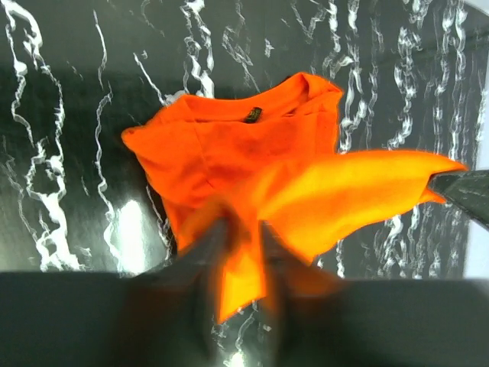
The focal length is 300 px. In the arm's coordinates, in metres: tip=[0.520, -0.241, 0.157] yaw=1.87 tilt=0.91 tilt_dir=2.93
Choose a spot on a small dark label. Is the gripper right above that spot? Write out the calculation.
Small dark label: at (254, 115)
Spot straight below the gripper: (167, 195)
Gap right in the picture: about 0.088 m
Gap up in the picture: about 0.073 m
Picture right, in the arm's axes = (cos(yaw), sin(yaw)) = (cos(1.87), sin(1.87)) = (-0.295, 0.956)
Picture up, in the arm's axes = (-sin(yaw), cos(yaw)) = (-0.956, -0.295)
Move = gap right * picture right + gap up * picture up = 0.088 * (-0.295, 0.956) + 0.073 * (-0.956, -0.295) = (-0.096, 0.063) m
Goal = tip + move = (0.520, -0.241) + (-0.096, 0.063) = (0.424, -0.178) m
Distance to move = sqrt((-0.096)^2 + 0.063^2) = 0.115 m
Lined up (within 0.02 m)? 0.115 >= 0.02, so no
